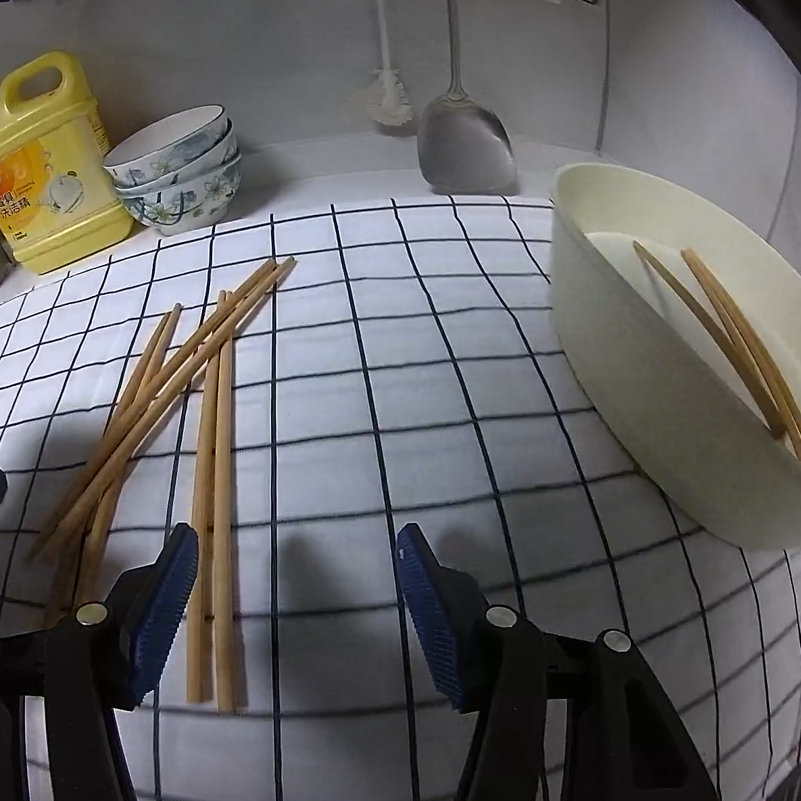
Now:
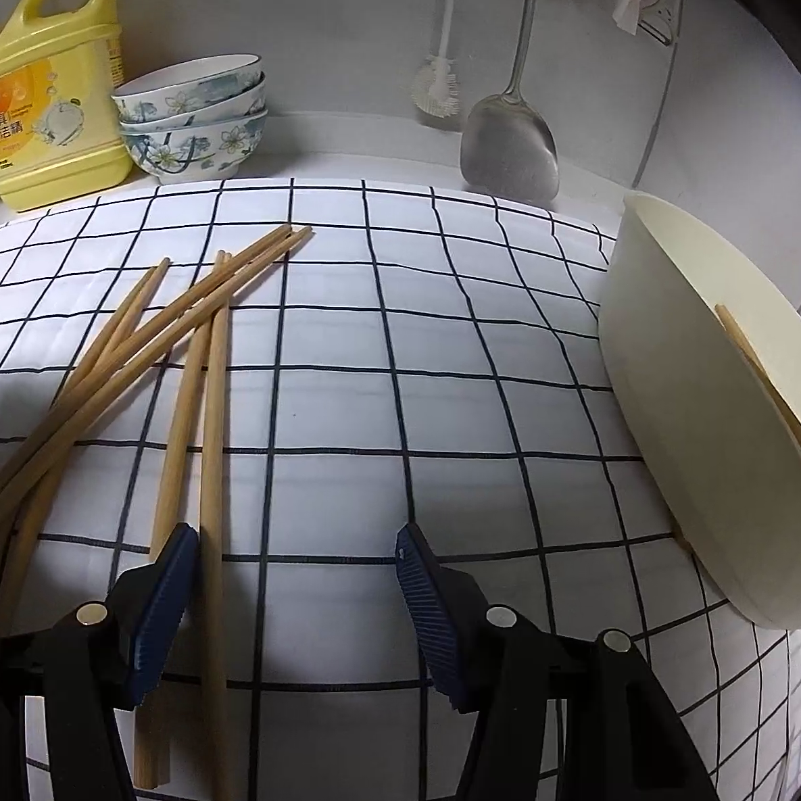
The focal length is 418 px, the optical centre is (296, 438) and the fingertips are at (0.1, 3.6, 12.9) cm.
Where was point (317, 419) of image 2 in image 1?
[306, 418]
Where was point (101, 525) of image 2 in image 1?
[155, 520]
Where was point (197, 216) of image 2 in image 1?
[197, 262]
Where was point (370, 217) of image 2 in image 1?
[341, 238]
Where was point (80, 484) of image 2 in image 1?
[136, 491]
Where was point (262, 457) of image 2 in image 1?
[267, 458]
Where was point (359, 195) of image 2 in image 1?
[330, 219]
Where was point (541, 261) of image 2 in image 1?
[500, 247]
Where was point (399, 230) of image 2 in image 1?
[368, 245]
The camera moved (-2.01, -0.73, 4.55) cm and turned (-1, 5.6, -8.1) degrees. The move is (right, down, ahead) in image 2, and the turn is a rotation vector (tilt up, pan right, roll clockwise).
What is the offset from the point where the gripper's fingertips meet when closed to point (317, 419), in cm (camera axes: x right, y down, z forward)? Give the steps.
Same point in image 1: (306, 418)
Lens distortion: small
With the camera's turn undone = (306, 418) rotated by (1, -5.6, 8.1) degrees = (268, 409)
Shift in x = 268 − 317 = -49 px
Pixels from centre = 268 − 296 = -28 px
Depth = (focal length × move right − pixels from centre × move ahead) ÷ shift = (418 × (-2.01) − (-28) × 4.55) ÷ (-49) = (-840.18 − (-127.4)) ÷ (-49) = -712.78 ÷ (-49) = 14.5 cm
Right of the camera = (x − centre x) × depth ÷ focal length = (317 − 296) × 14.5 ÷ 418 = 0.7 cm
Down from the camera = (y − centre y) × depth ÷ focal length = (419 − 438) × 14.5 ÷ 418 = -0.7 cm
Offset = (right, down, depth) − fingertips = (0.7, -0.7, 14.5) − (0.1, 3.6, 12.9) = (0.6, -4.3, 1.6) cm
Between the fingers? no
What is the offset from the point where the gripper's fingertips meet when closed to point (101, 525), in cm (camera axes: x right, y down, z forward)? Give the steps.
Same point in image 1: (155, 520)
Lens distortion: too large to triangulate
Estimated depth ≈ 12.7 cm
Right of the camera ≈ -6.6 cm
Down from the camera ≈ 2.9 cm
Offset = (right, down, depth) − fingertips = (-6.6, 2.9, 12.7) − (0.1, 3.6, 12.9) = (-6.7, -0.7, -0.2) cm
Between the fingers? no
